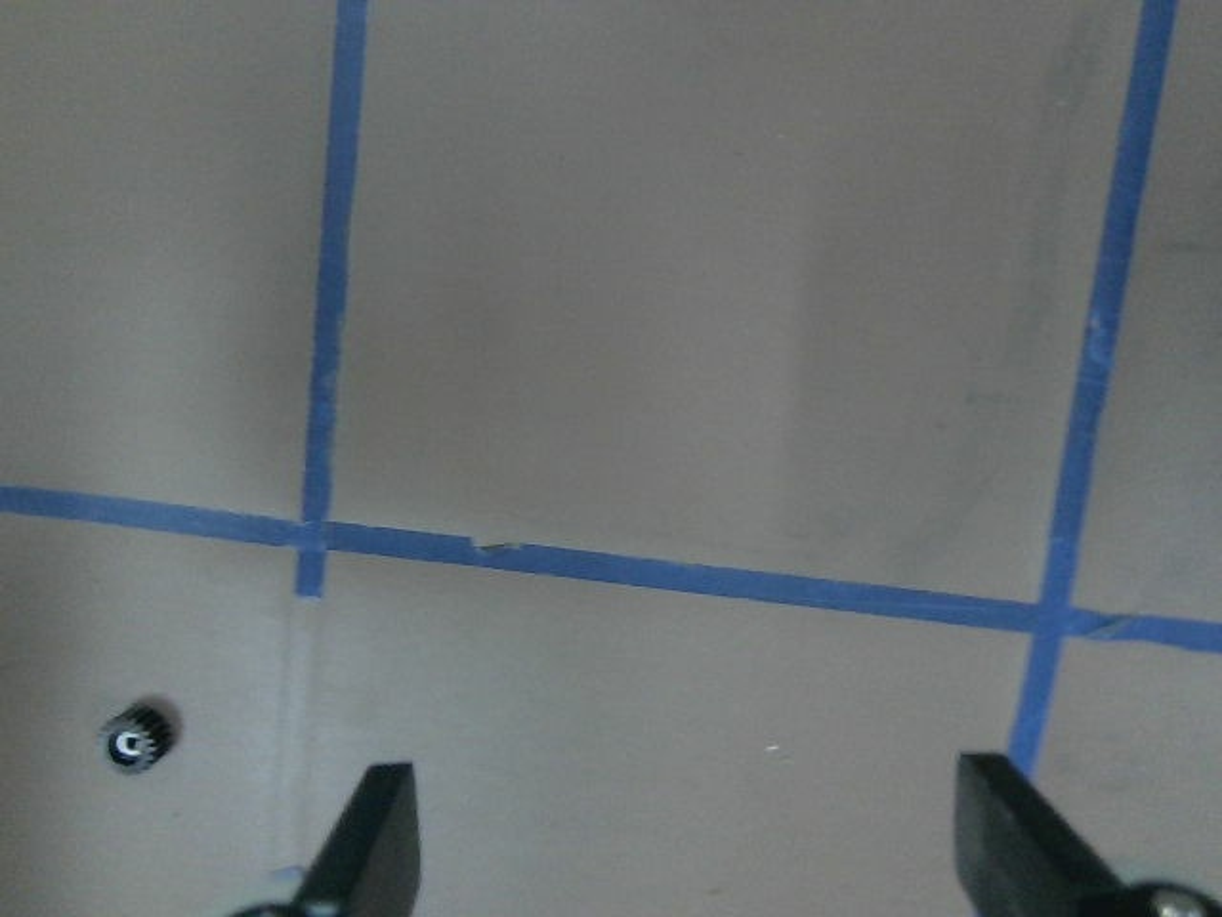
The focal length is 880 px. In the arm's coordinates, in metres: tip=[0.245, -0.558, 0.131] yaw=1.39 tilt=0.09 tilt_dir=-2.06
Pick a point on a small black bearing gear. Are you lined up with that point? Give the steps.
Small black bearing gear: pixel (138, 736)
Going straight down, the gripper lands at: (686, 607)
Gap right in the image: about -0.194 m
Gap up in the image: about -0.047 m
Image right, in the arm's axes = (cos(yaw), sin(yaw)) = (cos(1.39), sin(1.39)) = (0.180, 0.984)
Image up, in the arm's axes = (-sin(yaw), cos(yaw)) = (-0.984, 0.180)
Move = gap right * image right + gap up * image up = -0.194 * (0.180, 0.984) + (-0.047) * (-0.984, 0.180) = (0.011, -0.199) m
Target = tip + move = (0.245, -0.558) + (0.011, -0.199) = (0.256, -0.757) m
Distance to move = sqrt(0.011^2 + (-0.199)^2) = 0.199 m
Lined up (within 0.02 m)? 0.199 >= 0.02, so no
